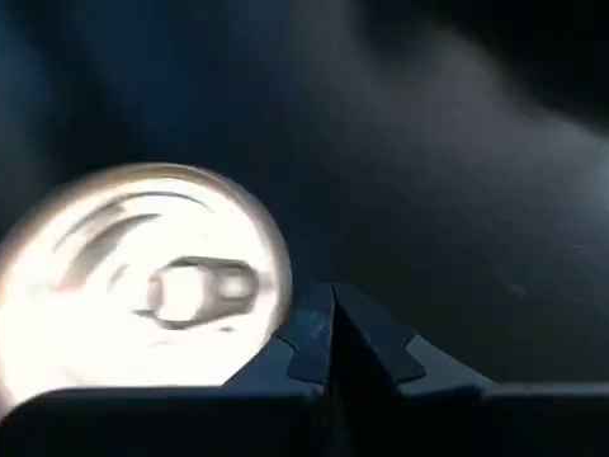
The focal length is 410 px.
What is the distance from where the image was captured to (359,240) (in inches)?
6.45

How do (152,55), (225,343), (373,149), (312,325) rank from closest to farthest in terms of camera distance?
(312,325), (225,343), (373,149), (152,55)

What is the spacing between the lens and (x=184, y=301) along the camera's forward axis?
14.9 centimetres

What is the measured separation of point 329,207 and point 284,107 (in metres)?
0.058

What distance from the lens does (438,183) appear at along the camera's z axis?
0.174m

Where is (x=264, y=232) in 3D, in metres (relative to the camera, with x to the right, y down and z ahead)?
(-0.016, 0.002, 0.164)

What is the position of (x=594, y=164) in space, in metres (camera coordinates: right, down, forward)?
(0.123, -0.027, 0.176)

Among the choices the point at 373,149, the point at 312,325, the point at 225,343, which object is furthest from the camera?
the point at 373,149

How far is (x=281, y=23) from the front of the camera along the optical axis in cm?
22.1

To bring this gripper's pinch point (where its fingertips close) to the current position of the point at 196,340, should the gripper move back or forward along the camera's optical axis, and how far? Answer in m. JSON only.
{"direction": "forward", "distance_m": 0.036}

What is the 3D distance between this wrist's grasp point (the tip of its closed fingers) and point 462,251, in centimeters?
7.4

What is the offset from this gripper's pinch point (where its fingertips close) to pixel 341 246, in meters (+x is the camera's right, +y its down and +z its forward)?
(0.006, -0.012, 0.054)

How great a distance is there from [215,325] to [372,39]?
0.162 metres

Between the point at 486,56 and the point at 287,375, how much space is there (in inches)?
7.97

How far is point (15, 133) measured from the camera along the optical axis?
0.638ft

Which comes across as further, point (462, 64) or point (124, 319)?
point (462, 64)

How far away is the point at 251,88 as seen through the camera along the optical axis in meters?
0.201

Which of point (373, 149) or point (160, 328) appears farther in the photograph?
point (373, 149)

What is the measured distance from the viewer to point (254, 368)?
0.205 ft

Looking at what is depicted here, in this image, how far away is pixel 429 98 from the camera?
0.194m

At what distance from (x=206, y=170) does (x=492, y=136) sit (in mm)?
128

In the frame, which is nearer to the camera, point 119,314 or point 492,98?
point 119,314

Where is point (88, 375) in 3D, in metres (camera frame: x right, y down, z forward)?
(-0.079, 0.053, 0.146)

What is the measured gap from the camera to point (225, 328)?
0.146 m

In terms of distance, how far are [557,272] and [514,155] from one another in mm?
54

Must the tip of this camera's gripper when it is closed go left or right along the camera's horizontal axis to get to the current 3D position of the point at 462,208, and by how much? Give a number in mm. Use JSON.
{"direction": "right", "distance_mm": 56}

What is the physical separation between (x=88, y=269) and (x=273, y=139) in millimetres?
95
